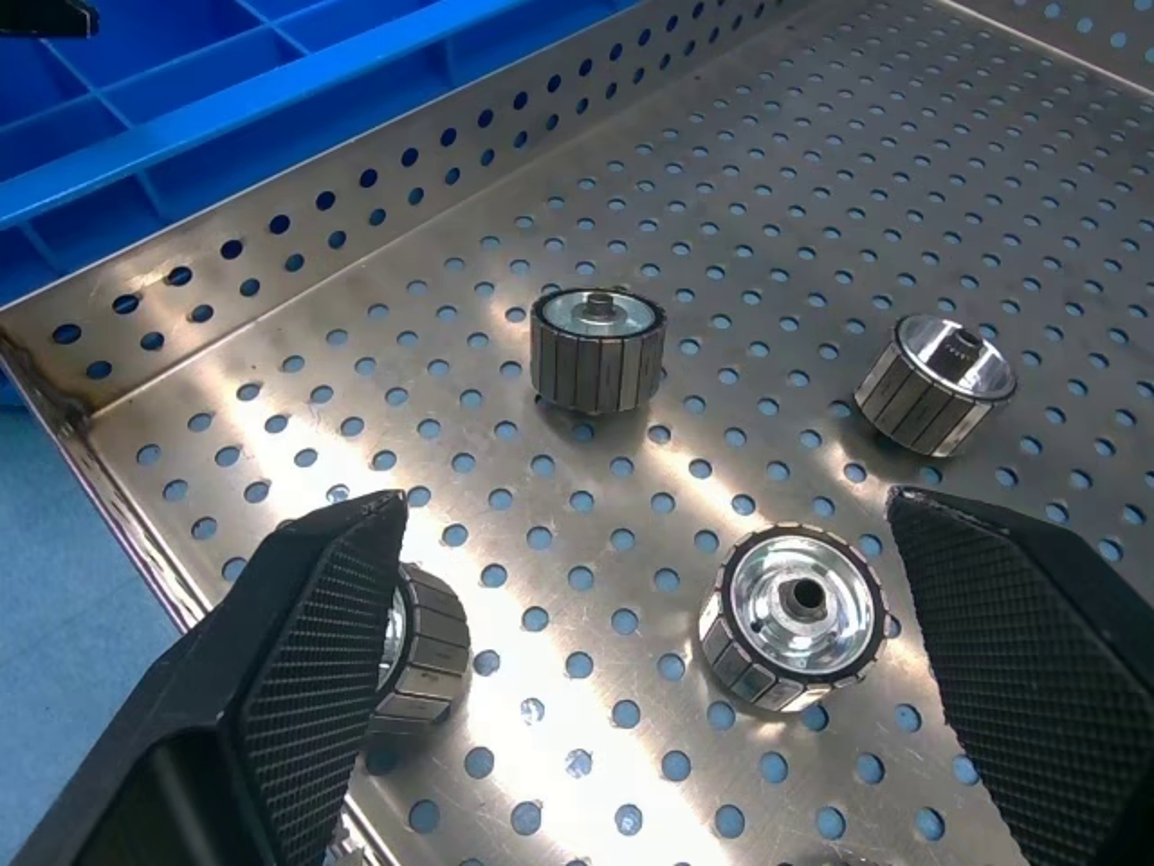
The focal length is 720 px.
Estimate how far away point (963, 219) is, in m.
0.277
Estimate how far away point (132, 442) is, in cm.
20.3
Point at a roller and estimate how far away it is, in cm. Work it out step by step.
Position in the image: (794, 623)
Endpoints: (754, 702), (835, 539)
Size in pixels = √((835 − 754)² + (702 − 539)²) = 182 px
True size ≈ 4.3 cm
Distance from the camera = focal length × true size / size in pixels = 720 × 4.3 / 182 = 17.0 cm
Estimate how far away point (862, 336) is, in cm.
24.3
